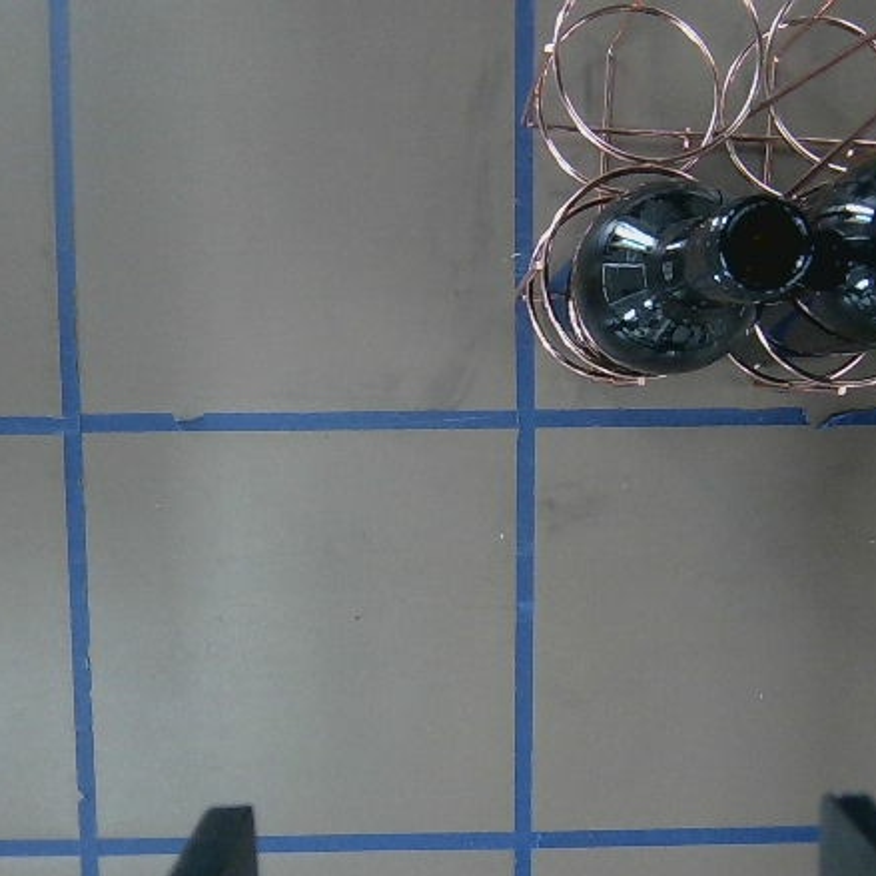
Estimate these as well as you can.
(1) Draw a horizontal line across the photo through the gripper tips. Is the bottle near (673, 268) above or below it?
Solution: Above
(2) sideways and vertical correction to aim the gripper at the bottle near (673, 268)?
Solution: Right: 2.2 inches / up: 4.5 inches
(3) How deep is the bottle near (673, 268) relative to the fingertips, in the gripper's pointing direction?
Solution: 5.8 inches
